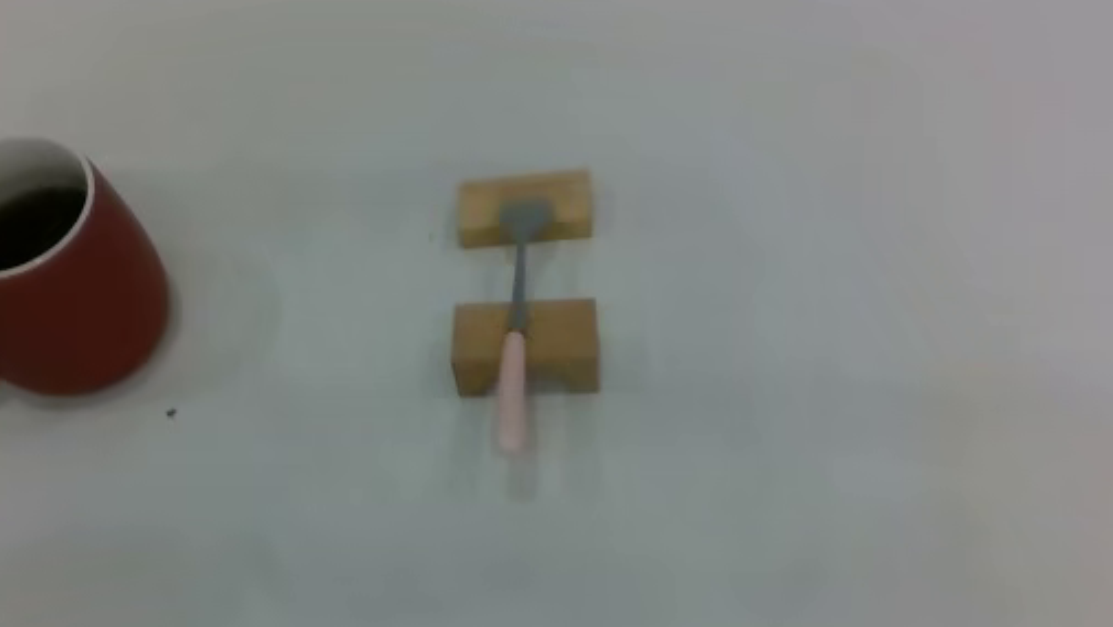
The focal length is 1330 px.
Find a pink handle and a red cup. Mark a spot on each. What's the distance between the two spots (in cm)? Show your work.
Pink handle: at (513, 348), depth ≈ 54.6 cm
Red cup: at (60, 324), depth ≈ 56.4 cm
Offset across the image ≈ 19.0 cm
Depth offset = 56.4 − 54.6 = 1.8 cm
Total distance = √(offset across the image² + depth offset²) = √(19.0² + 1.8²) = 19.1 cm
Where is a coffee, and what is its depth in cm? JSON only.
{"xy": [36, 221], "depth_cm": 60.5}
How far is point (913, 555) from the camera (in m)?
0.514
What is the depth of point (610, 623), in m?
0.518
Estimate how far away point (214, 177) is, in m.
0.665
